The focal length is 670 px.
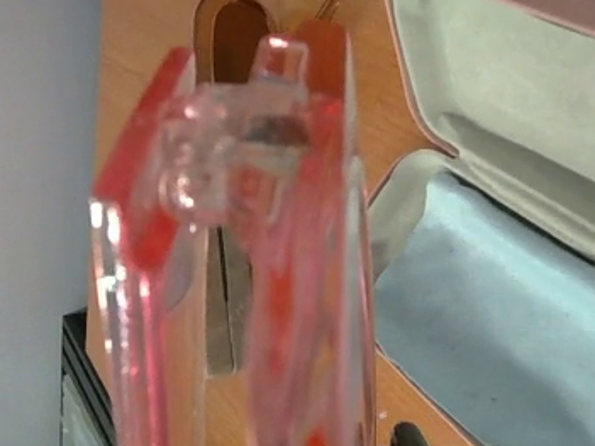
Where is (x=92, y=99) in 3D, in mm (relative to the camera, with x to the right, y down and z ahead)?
(-197, -120, 656)

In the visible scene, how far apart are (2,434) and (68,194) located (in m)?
0.313

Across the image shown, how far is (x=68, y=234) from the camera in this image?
0.713 m

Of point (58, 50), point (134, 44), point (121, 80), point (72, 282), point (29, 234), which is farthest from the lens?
point (72, 282)

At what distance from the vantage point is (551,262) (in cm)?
18.8

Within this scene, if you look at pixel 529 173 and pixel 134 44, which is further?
pixel 134 44

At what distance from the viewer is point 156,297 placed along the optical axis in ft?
0.314

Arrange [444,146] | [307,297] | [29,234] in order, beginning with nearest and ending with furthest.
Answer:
[307,297] → [444,146] → [29,234]

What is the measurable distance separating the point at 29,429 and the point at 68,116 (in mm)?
393

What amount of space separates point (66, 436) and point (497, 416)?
711 millimetres

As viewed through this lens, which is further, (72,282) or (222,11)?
(72,282)

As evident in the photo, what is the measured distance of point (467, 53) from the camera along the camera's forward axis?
0.677ft

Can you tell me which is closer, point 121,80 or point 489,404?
point 489,404

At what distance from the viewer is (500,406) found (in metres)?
0.195

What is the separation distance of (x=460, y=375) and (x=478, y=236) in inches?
1.77

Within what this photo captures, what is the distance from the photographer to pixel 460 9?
0.193 meters

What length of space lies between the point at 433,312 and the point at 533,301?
3.7 cm

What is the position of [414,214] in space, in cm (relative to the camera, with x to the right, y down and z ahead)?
(4.3, -0.3, 24.0)

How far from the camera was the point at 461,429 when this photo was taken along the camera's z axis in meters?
0.194

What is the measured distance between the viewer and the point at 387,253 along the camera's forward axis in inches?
9.75

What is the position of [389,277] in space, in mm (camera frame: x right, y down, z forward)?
(33, 20, 239)

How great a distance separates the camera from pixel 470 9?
0.189 metres

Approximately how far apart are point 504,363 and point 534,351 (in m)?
0.011
